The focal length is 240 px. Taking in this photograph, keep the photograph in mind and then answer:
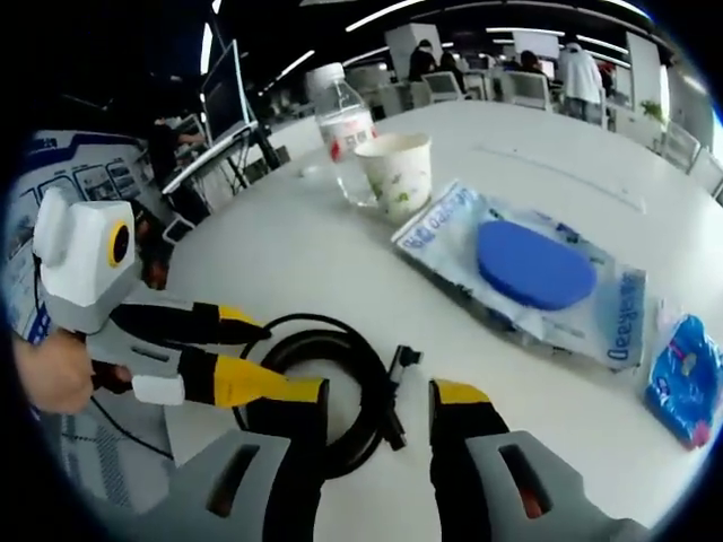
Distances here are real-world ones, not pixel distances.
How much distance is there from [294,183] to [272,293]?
11.51 inches

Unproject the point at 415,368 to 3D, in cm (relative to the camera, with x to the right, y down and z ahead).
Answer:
(2.4, 5.7, 13.7)

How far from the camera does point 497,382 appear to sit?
0.116m

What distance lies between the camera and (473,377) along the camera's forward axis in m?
0.123

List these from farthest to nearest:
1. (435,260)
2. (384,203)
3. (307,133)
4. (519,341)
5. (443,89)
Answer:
(443,89)
(307,133)
(384,203)
(435,260)
(519,341)

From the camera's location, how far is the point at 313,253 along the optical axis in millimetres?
244

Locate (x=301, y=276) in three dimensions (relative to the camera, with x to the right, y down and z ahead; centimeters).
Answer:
(-7.2, 0.0, 22.4)

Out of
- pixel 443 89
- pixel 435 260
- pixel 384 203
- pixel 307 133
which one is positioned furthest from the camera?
pixel 443 89

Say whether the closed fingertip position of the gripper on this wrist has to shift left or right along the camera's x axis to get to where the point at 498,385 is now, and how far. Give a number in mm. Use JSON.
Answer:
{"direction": "right", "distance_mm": 60}

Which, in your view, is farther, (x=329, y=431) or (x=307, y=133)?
(x=307, y=133)

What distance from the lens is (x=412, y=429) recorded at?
0.367 feet

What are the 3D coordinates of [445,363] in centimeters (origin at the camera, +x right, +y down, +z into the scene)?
(4.3, 5.3, 13.4)

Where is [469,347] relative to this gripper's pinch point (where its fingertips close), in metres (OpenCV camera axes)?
(0.048, -0.011, 0.009)

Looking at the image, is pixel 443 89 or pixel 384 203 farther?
pixel 443 89

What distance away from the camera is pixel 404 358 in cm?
13.1

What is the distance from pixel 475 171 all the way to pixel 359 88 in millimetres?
4875

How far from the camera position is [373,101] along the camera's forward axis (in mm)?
3685

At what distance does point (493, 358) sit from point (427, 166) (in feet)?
0.542

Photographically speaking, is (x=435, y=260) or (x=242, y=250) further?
(x=242, y=250)

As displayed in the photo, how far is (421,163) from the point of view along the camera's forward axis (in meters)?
0.187

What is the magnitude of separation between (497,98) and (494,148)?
11.914ft

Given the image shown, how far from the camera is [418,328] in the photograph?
156mm

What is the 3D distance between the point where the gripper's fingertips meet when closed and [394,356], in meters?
0.010

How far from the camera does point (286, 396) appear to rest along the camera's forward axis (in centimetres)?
8.0

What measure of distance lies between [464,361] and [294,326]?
131mm

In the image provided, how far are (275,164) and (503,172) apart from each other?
62.4cm

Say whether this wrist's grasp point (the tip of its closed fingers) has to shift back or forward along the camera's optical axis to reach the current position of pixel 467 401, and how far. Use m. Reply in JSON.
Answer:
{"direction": "back", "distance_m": 0.049}
